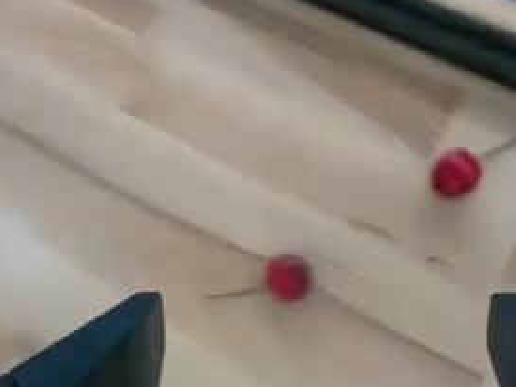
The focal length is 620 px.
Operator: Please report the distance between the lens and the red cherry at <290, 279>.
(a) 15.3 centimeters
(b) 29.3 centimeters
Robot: b
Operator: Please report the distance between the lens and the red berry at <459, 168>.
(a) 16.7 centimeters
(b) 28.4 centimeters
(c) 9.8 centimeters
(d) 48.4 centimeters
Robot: b
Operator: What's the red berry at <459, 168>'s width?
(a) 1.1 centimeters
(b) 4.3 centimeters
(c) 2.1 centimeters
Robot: c
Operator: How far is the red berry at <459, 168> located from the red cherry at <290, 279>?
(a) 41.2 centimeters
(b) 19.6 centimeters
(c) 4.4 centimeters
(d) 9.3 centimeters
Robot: d
